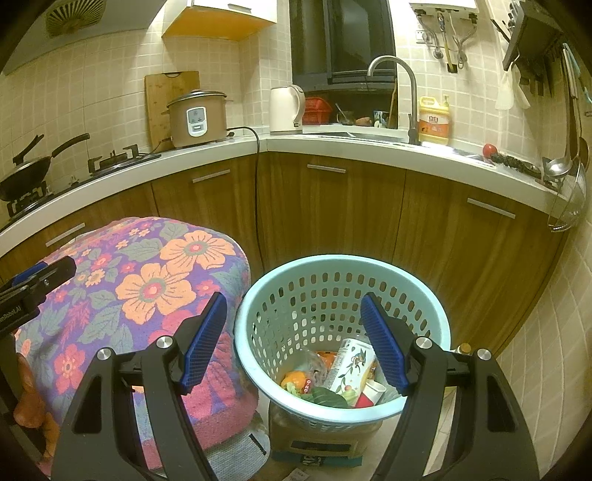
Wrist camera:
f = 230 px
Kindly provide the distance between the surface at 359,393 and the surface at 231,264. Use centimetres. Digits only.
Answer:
28.2
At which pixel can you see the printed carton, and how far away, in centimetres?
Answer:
352,365, 31.7 cm
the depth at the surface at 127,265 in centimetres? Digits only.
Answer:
26.9
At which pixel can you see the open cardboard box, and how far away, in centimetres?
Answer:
No open cardboard box in this image
